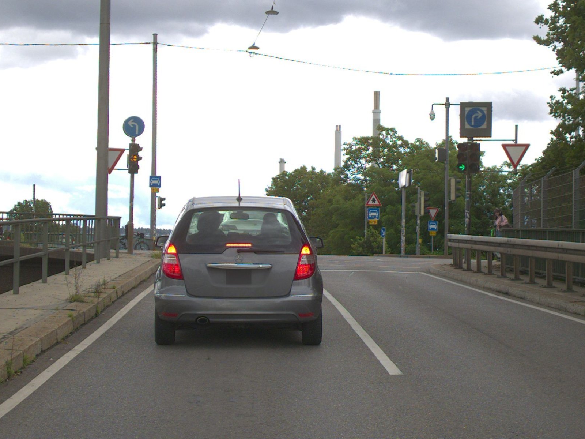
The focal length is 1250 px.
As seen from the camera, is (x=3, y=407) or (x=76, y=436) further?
(x=3, y=407)

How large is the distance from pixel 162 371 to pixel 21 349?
1260 millimetres

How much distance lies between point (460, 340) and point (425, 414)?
492cm

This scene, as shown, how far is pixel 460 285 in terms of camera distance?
25.2 m

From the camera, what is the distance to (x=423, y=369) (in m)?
11.4

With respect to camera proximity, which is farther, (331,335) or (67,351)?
(331,335)

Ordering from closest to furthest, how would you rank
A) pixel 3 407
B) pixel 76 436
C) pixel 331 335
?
pixel 76 436, pixel 3 407, pixel 331 335

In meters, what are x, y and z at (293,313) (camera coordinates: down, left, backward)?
(0.92, -0.01, -12.28)

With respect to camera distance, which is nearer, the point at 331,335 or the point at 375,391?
the point at 375,391

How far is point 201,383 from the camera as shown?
10.3m

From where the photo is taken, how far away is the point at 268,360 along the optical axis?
38.8 ft

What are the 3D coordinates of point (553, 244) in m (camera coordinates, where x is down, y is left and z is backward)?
(0.42, -4.48, -21.54)

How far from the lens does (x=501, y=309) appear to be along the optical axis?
727 inches

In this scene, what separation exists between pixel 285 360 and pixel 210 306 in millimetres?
957

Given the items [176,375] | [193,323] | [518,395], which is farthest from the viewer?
[193,323]

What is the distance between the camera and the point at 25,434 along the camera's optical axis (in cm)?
804

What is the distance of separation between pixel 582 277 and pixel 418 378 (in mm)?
10177

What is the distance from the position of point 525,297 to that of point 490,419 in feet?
42.1

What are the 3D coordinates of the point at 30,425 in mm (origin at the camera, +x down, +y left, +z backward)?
(1355, 1741, -8306)

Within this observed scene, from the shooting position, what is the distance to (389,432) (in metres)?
8.28

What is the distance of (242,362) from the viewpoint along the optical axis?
1184cm

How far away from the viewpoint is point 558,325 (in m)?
15.8

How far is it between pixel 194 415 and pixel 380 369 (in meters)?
2.94
